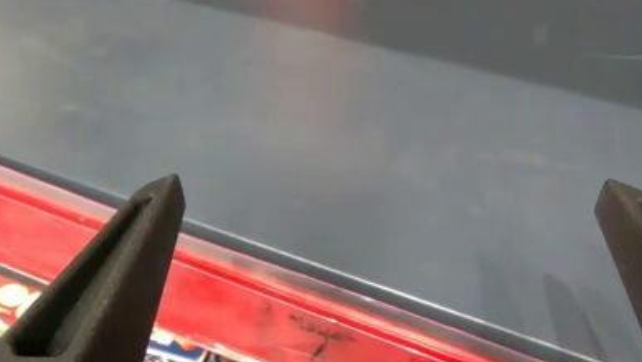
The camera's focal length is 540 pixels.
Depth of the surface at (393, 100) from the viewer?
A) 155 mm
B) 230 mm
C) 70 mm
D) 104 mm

B

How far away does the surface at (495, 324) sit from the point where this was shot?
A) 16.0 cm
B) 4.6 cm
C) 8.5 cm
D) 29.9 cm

A

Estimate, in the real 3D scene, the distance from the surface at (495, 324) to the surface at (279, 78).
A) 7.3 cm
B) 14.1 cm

B

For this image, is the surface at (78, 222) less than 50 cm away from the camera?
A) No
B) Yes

B

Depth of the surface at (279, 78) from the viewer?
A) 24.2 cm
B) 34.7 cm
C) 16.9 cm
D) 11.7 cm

A

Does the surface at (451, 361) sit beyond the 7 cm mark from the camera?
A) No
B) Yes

B

